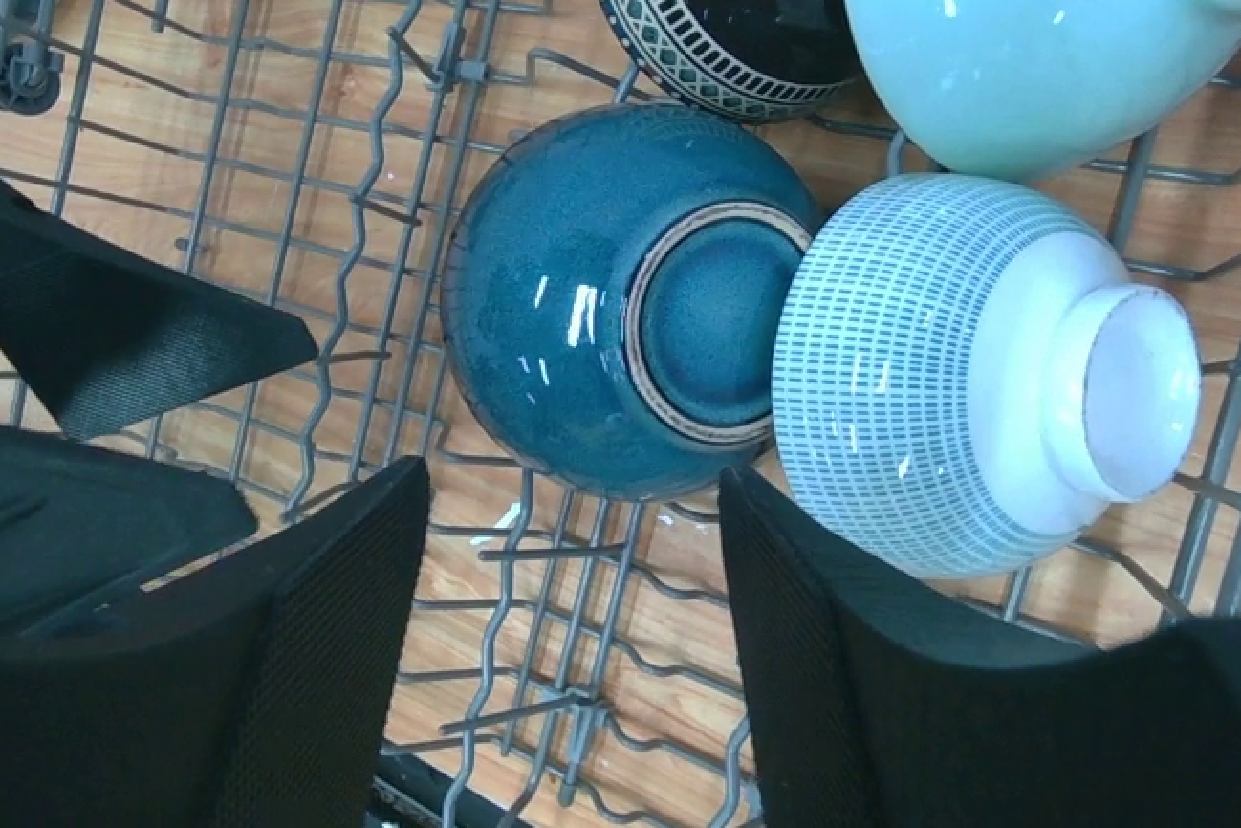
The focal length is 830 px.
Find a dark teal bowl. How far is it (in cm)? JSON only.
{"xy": [637, 224], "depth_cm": 19.7}
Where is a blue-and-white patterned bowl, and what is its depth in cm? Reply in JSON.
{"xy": [985, 368], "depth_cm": 17.7}
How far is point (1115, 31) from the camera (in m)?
0.181
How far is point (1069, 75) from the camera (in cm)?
19.1
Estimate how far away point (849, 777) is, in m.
0.069
